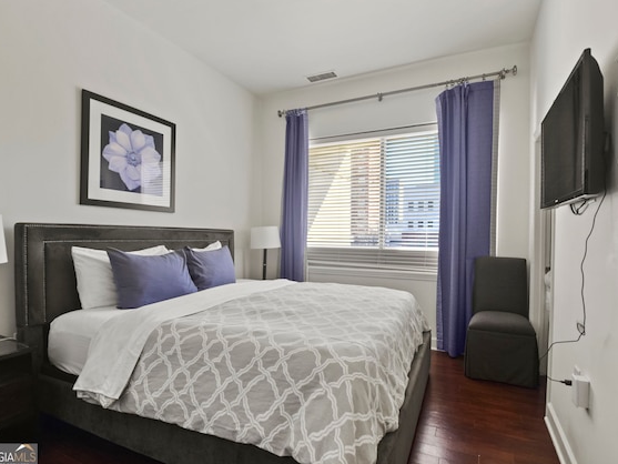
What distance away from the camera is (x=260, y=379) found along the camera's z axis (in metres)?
1.44

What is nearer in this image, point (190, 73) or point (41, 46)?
point (41, 46)

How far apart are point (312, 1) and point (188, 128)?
65.6 inches

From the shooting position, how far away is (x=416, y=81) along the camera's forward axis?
11.7 ft

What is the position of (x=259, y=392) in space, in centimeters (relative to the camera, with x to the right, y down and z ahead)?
(-21, 67, 142)

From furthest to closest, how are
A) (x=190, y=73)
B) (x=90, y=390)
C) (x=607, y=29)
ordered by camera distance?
(x=190, y=73)
(x=90, y=390)
(x=607, y=29)

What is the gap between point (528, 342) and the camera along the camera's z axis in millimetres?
2542

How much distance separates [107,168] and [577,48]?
3.18 meters

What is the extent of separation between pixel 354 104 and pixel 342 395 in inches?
134

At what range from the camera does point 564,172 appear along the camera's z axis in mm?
1485

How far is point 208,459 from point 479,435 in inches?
61.4

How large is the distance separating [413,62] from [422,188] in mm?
1321

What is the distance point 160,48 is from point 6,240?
2050 millimetres

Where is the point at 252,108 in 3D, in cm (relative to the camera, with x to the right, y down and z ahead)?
(-72, -160, 437)

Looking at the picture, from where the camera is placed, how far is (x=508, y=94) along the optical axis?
315 centimetres

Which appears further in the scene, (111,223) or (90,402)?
(111,223)

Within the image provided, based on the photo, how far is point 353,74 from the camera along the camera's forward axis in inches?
150

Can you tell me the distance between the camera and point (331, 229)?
13.5 ft

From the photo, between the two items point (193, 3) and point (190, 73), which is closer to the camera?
point (193, 3)

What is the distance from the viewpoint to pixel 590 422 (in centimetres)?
141

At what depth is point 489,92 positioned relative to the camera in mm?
3167

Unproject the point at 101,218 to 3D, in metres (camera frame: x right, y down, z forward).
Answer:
(-1.61, -0.11, 2.68)

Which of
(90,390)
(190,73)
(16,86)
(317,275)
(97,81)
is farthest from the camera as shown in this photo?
(317,275)
